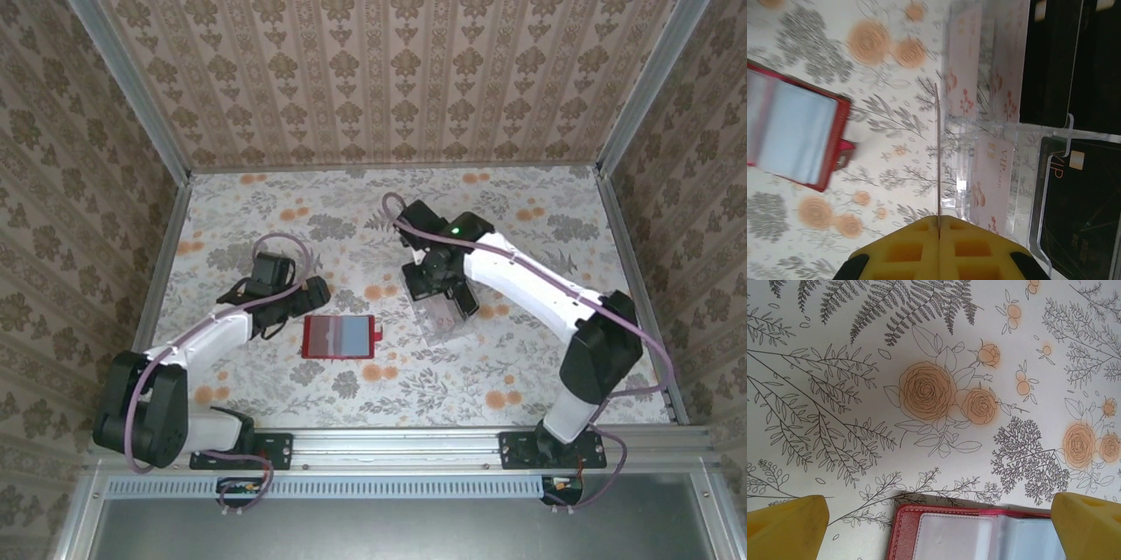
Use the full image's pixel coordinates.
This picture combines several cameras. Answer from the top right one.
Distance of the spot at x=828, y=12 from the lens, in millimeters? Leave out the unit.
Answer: 219
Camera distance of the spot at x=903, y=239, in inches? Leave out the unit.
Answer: 2.8
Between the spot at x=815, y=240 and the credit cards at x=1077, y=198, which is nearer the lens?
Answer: credit cards at x=1077, y=198
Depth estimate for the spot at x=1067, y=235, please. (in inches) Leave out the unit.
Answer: 5.8
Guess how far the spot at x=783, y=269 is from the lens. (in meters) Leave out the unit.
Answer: 0.269
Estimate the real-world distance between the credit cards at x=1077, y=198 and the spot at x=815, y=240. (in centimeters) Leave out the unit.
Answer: 26.9
